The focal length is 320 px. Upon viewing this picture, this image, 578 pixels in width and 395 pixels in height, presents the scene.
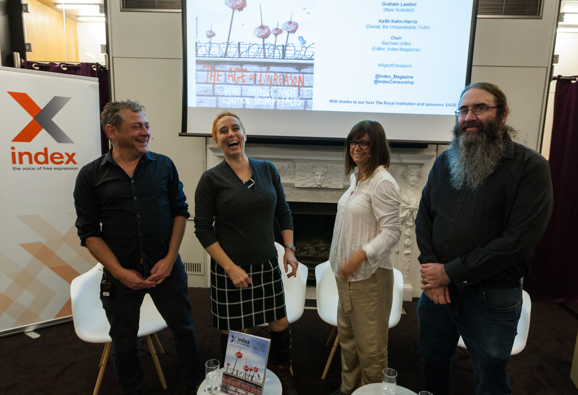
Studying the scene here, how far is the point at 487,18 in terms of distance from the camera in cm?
274

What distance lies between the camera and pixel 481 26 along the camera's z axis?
2.76 meters

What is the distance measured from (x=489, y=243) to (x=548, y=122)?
2.58 m

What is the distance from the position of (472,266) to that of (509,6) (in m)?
2.73

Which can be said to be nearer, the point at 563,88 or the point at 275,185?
the point at 275,185

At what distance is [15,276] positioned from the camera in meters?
2.40

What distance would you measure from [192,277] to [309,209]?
1.35 metres

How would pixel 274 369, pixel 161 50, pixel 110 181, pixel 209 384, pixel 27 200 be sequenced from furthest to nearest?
pixel 161 50 → pixel 27 200 → pixel 274 369 → pixel 110 181 → pixel 209 384

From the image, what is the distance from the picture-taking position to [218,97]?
2.81 m

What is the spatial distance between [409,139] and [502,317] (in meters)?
1.88

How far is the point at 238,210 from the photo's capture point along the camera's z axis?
1504 millimetres

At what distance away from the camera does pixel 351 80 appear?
2691 millimetres

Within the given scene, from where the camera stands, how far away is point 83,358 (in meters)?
2.16

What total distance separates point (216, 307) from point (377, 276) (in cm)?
80

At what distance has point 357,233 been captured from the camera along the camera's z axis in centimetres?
144

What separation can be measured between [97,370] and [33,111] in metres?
1.81

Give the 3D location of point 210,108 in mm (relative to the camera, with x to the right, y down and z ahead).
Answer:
(-671, -762, 2836)

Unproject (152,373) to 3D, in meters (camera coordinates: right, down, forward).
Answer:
(-0.85, 1.09, 2.00)

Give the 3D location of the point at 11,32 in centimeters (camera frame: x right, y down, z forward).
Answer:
(-272, -162, 336)

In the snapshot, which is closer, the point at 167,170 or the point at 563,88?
the point at 167,170

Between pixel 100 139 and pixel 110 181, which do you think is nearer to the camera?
pixel 110 181

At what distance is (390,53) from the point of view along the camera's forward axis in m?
2.64

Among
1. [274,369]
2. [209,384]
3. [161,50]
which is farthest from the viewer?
[161,50]
